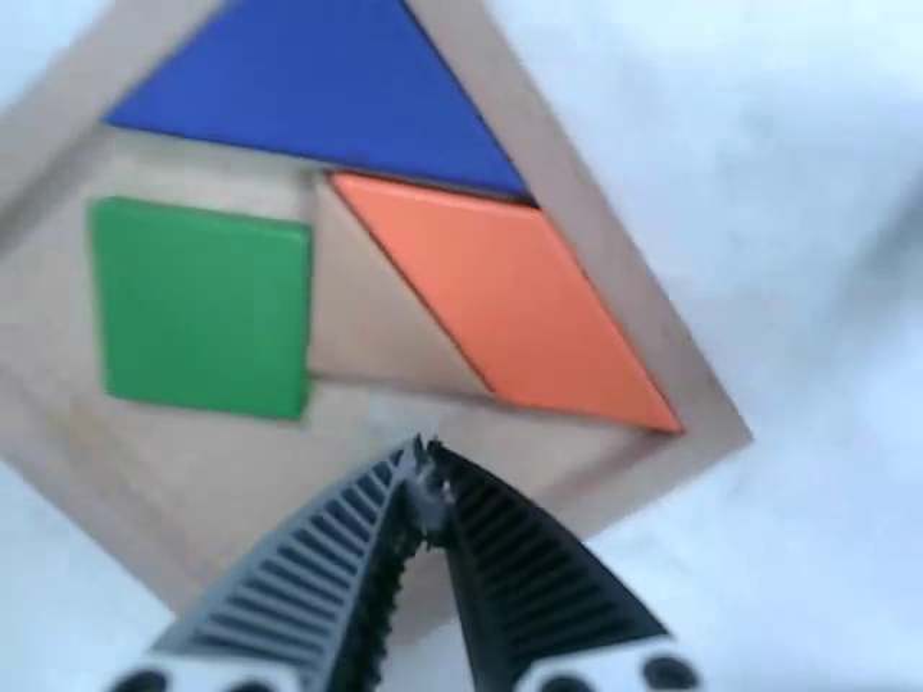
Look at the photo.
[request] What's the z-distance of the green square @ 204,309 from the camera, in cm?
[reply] About 11.4 centimeters
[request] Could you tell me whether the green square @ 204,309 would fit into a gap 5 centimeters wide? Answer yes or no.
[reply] Yes
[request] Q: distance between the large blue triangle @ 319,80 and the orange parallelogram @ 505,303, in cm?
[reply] About 4.6 centimeters
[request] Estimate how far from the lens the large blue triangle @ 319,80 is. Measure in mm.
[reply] About 99 millimeters
